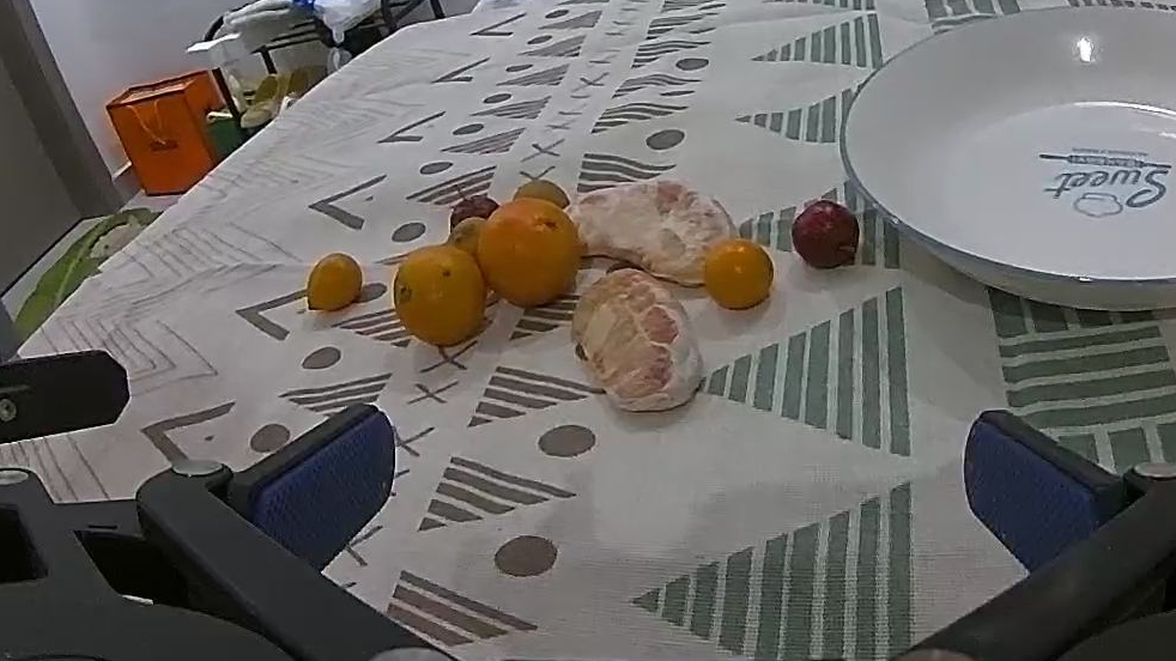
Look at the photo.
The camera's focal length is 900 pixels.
Going sideways from the right border of the picture to the red fruit near [825, 234], would the path cross the small orange fruit near [440, 282]'s horizontal position?
Answer:
No
An instruction says 'move ___ from the red fruit near [825, 234] to reach the small orange fruit near [440, 282]' in the camera's view. Which word would make it wrong, right or left?
Answer:
Right
